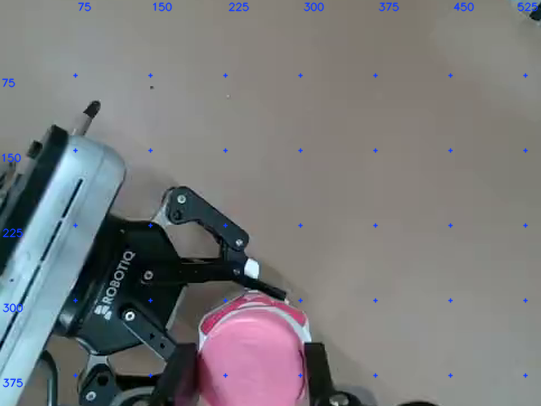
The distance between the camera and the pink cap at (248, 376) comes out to 5.9 inches.
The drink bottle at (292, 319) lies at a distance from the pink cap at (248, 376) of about 1.1 inches.
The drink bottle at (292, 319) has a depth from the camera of 6.5 inches.
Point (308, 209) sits 14.2 inches from the camera.
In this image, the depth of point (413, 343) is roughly 13.4 inches.
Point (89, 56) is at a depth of 15.3 inches.
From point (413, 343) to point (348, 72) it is 9.2 inches.
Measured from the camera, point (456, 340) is 13.4 inches away.
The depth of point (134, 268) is 9.8 inches.
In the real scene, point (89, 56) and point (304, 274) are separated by 10.6 inches, point to point.
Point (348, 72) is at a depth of 14.9 inches.
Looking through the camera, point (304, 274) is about 13.9 inches away.
